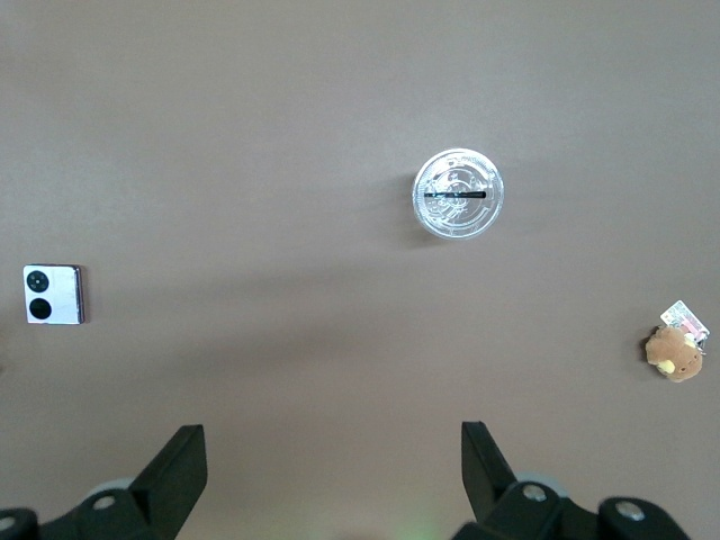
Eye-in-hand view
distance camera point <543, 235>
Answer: around 61.1 cm
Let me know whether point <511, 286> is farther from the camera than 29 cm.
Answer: yep
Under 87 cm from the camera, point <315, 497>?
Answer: yep
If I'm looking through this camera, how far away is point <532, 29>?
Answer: around 56.7 cm
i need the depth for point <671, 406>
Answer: around 64.9 cm
